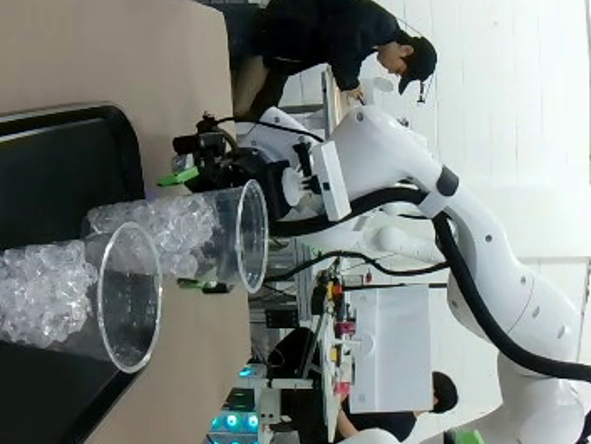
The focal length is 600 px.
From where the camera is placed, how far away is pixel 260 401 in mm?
2916

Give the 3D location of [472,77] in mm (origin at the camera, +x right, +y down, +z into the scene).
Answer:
(1156, -962, 3789)

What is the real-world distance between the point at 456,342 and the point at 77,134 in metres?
4.036

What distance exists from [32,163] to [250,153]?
24.3cm

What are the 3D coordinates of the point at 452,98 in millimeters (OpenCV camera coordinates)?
(1032, -832, 3854)

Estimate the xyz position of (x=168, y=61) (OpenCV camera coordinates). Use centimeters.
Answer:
(-14.8, -19.3, 69.0)

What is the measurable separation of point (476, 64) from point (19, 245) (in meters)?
3.781

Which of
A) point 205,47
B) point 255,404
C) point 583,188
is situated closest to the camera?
point 205,47

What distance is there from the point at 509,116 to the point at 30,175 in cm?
377.4

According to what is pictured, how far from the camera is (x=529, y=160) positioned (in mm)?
3792

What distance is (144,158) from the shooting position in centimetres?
62.9

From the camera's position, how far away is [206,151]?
56.3 cm

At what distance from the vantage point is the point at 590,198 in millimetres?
3721

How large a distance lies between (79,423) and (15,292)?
18.5cm

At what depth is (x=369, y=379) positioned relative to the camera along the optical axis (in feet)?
8.803

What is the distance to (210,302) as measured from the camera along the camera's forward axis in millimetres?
838

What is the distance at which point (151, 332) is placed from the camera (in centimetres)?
40.1

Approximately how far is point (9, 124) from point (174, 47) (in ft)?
1.189

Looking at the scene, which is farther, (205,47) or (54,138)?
(205,47)

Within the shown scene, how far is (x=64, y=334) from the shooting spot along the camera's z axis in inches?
13.68

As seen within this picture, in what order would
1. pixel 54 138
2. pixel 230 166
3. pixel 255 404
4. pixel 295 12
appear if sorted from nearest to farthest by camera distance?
pixel 54 138 → pixel 230 166 → pixel 295 12 → pixel 255 404

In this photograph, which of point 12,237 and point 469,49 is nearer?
point 12,237
